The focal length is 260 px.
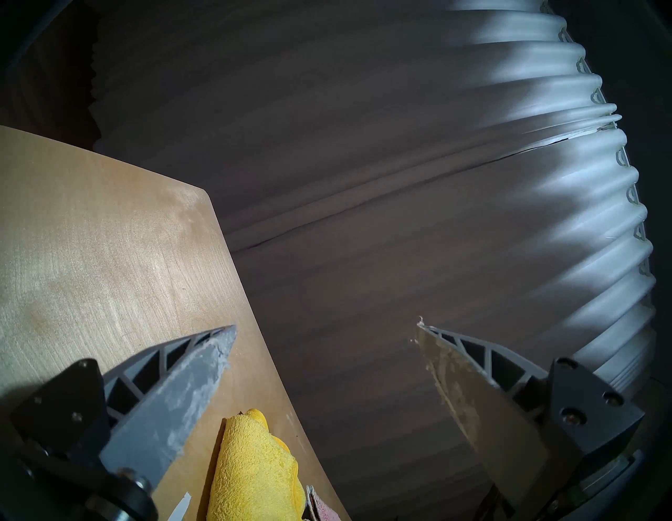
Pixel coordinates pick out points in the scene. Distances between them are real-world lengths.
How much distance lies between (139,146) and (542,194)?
72.60 inches

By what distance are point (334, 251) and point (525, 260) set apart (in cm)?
86.9

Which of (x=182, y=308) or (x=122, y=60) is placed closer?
(x=182, y=308)

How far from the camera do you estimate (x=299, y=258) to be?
1.065m

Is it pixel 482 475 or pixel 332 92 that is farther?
pixel 482 475

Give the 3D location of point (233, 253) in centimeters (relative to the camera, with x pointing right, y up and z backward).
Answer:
(-41.3, 2.5, -105.9)

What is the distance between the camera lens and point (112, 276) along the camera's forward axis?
0.716ft

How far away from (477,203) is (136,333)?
121.0 cm

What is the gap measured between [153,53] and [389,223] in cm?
137.6

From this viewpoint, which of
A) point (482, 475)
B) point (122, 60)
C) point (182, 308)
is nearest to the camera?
point (182, 308)

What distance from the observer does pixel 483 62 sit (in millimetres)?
1002

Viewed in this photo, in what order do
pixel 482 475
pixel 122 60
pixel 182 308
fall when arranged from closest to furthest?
pixel 182 308
pixel 122 60
pixel 482 475

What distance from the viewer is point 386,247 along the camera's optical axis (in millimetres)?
1064

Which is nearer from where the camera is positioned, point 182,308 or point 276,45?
point 182,308

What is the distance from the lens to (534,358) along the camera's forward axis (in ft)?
3.592

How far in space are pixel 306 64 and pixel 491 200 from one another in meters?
0.989

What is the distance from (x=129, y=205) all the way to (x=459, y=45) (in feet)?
4.739

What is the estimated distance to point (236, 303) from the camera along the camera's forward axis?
18.44 inches

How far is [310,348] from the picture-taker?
1.086 m

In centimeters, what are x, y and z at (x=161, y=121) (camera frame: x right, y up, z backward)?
(-75.1, 60.7, -100.2)

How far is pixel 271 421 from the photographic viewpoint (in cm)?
41.9

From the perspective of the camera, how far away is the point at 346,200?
1042mm

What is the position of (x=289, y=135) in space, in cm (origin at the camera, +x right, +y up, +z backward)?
(-17.3, 50.6, -102.1)
